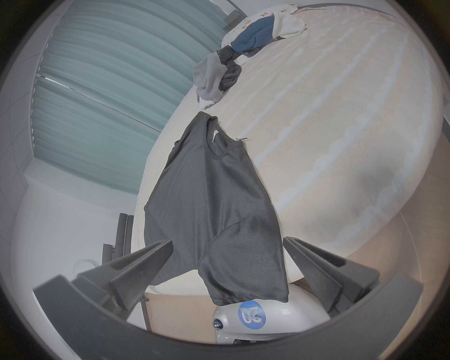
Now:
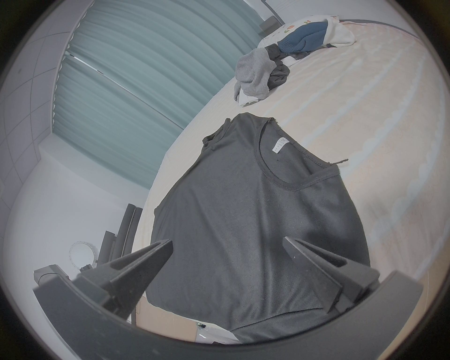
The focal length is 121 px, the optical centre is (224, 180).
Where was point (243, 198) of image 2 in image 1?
[200, 187]
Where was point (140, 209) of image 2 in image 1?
[132, 216]
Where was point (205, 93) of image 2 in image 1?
[177, 94]
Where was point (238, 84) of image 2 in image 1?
[198, 89]
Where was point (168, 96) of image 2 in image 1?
[141, 102]
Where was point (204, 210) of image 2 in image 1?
[178, 202]
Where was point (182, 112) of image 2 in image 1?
[157, 115]
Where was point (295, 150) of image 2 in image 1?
[231, 147]
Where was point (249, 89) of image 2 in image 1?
[204, 95]
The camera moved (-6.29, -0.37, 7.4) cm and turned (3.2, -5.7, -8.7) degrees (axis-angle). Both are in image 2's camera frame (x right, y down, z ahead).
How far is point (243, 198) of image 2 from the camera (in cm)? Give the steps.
In image 1: (200, 187)
Lens distortion: small
Without the rotation = (200, 187) rotated by (-3.2, 5.7, 8.7) degrees = (211, 191)
Disparity in x = 211 - 243 = -32 px
Pixels from centre = 211 - 224 = -13 px
Depth = (focal length * move right - pixels from centre * move ahead) / disparity = (121 * (-6.29) - (-13) * 7.4) / (-32) = (-761.09 - (-96.2)) / (-32) = -664.89 / (-32) = 20.8 cm
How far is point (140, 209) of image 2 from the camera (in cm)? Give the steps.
In image 1: (132, 216)
Lens distortion: too large to triangulate
Depth ~ 205.5 cm
